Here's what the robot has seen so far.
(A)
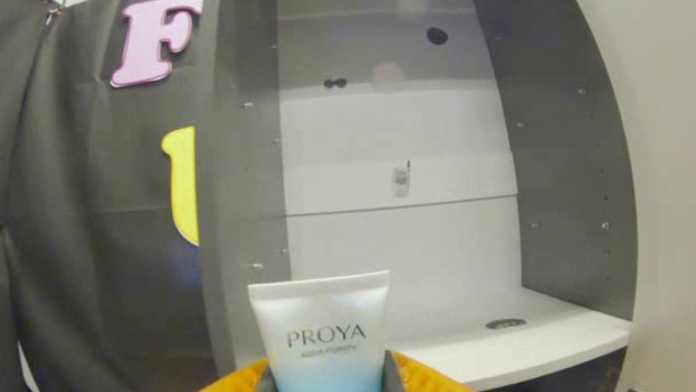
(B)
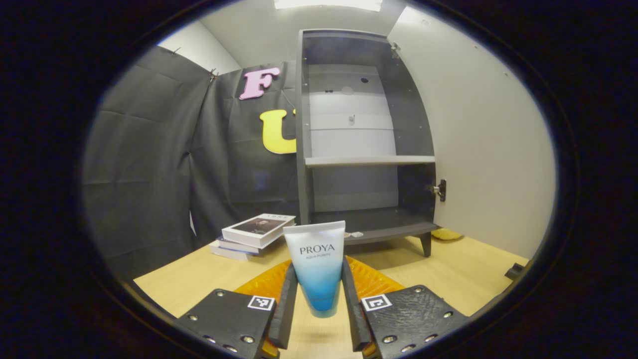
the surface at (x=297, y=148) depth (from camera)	37.2 cm
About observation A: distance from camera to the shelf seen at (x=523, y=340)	32.8 cm
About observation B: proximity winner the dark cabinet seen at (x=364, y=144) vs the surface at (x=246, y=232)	the surface at (x=246, y=232)
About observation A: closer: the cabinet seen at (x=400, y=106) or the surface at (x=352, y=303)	the surface at (x=352, y=303)
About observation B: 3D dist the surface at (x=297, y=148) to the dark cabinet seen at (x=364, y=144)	39.6 cm
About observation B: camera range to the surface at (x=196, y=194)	86.3 cm
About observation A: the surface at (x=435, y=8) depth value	59.9 cm
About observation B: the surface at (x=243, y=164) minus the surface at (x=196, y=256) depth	49.7 cm
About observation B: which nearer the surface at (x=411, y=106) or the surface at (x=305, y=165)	the surface at (x=305, y=165)
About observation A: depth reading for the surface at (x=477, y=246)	55.7 cm
